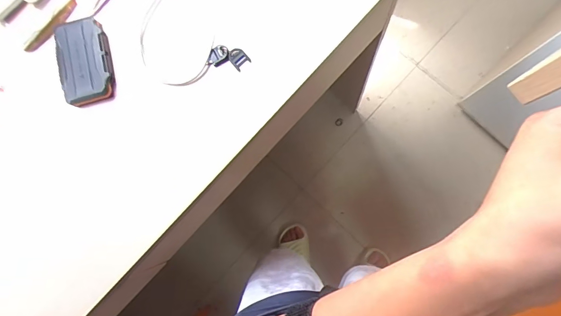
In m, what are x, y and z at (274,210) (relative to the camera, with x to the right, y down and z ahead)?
(-0.020, 0.183, 1.250)

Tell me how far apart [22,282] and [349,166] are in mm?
990

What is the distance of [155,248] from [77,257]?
16.0 cm

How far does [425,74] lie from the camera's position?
49.03 inches

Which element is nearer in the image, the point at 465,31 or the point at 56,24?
the point at 56,24

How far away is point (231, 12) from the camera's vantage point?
54.5 cm

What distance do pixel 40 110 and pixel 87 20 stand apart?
23.1 cm

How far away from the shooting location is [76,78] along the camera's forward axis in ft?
1.755

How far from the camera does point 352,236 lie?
1.218 metres

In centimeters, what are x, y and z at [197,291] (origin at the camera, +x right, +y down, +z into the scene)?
(-28.5, 45.7, 123.3)

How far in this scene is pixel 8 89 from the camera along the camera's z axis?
59.5 centimetres

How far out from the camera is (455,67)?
4.052 ft

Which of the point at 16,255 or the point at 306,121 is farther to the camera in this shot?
the point at 306,121

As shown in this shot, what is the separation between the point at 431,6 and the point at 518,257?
1348 millimetres

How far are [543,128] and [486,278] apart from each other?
7.7 centimetres

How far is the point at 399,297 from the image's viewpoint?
0.608 feet

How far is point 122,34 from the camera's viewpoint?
21.82 inches

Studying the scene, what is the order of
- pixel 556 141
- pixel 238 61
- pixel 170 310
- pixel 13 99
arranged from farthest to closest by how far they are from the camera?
1. pixel 170 310
2. pixel 13 99
3. pixel 238 61
4. pixel 556 141

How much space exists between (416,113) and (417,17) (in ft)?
1.208

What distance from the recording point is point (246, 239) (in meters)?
1.215

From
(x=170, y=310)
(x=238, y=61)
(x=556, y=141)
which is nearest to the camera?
(x=556, y=141)

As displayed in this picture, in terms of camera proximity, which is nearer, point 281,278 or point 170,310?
point 281,278

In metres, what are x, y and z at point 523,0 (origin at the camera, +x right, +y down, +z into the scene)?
(0.834, -0.539, 1.228)
